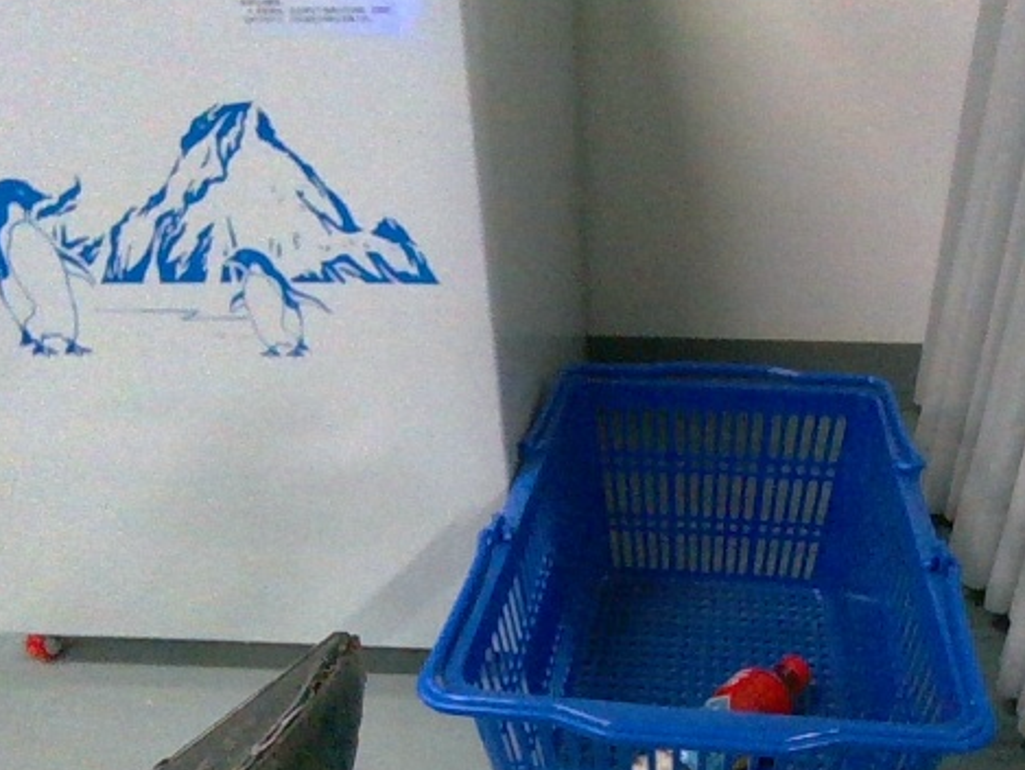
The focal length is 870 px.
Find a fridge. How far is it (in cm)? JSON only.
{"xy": [261, 252], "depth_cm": 60.9}
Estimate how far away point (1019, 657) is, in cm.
80.5
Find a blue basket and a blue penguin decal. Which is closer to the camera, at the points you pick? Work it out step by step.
Blue basket: pixel (709, 521), depth ~ 93.8 cm
Blue penguin decal: pixel (265, 296), depth ~ 62.5 cm
Compare the depths: 62.5 < 93.8
Closer: blue penguin decal
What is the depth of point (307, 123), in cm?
56.7
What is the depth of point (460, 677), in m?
0.554
